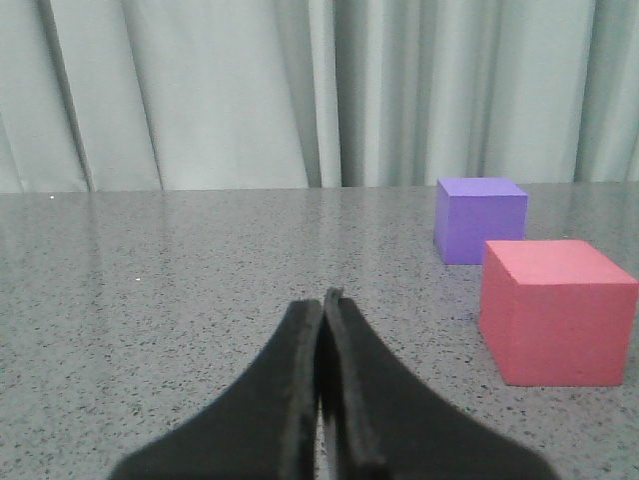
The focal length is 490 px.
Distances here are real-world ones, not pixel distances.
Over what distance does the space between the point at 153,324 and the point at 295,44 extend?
422mm

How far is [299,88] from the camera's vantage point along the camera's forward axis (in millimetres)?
640

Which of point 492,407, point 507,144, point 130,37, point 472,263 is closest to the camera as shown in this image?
point 492,407

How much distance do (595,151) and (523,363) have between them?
0.500 metres

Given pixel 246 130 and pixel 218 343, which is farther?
pixel 246 130

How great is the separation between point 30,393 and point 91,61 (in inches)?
18.15

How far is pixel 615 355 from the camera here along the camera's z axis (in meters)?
0.247

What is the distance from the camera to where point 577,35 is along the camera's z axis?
23.12 inches

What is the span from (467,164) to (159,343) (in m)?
0.490

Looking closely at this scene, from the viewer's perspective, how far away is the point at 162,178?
26.20 inches

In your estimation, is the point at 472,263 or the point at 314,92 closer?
the point at 472,263

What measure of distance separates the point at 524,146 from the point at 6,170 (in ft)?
2.259

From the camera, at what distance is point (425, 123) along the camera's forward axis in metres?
0.654

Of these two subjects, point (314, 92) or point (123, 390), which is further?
point (314, 92)

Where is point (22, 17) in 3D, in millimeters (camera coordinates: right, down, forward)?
(-354, -238, 585)

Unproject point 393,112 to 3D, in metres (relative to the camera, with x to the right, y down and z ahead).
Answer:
(0.097, -0.139, 0.647)

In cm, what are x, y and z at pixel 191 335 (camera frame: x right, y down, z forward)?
(-8.2, 7.5, 31.4)

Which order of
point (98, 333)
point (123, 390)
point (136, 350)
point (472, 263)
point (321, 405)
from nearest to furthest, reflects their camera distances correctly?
point (321, 405) < point (123, 390) < point (136, 350) < point (98, 333) < point (472, 263)

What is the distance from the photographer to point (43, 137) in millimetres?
635

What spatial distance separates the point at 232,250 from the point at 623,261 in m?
0.333

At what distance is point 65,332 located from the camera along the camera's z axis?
322mm

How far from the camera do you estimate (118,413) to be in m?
0.246

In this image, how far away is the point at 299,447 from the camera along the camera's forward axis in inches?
2.52
